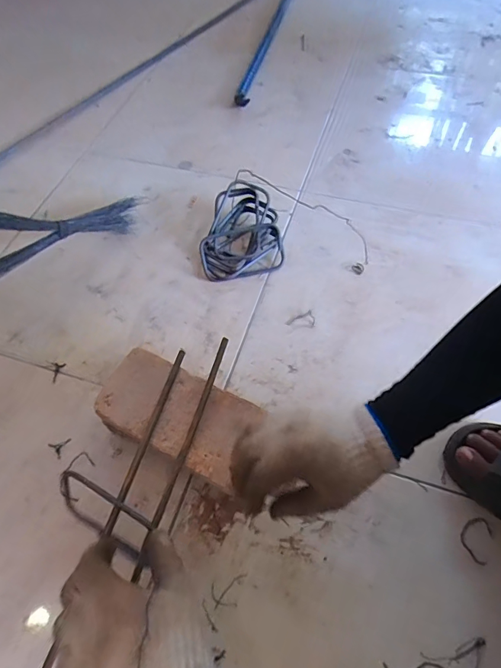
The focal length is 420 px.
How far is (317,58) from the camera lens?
1.076m

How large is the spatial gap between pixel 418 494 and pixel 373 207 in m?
0.529

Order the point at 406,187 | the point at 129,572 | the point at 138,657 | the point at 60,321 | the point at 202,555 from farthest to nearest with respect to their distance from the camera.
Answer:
the point at 406,187 → the point at 60,321 → the point at 202,555 → the point at 129,572 → the point at 138,657

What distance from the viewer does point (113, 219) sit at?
2.565 feet

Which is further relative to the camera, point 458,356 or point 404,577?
point 404,577

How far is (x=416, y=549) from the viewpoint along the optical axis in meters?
0.507

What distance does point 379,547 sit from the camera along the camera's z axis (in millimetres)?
507

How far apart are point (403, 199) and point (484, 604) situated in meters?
0.666

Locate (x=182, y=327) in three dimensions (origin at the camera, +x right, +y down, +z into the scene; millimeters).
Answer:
(-113, -10, 689)

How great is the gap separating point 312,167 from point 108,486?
2.331 feet

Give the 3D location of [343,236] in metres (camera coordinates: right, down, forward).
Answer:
(0.167, -0.175, 0.750)

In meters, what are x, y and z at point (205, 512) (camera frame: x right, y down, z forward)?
(-0.058, 0.231, 0.541)

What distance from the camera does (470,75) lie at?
3.472ft

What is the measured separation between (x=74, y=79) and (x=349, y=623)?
185.0cm

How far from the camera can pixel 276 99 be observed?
101.0 centimetres

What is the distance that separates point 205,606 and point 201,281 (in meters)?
0.476

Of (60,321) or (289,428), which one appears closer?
(289,428)

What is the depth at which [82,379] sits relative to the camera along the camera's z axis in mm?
649

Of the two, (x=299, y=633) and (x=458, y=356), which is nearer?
(x=458, y=356)

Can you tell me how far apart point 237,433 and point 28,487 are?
315 mm

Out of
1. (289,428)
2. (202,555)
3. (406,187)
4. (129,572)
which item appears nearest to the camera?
(289,428)

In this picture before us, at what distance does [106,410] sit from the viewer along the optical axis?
51.7 cm

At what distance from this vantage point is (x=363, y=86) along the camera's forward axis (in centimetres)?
101.0
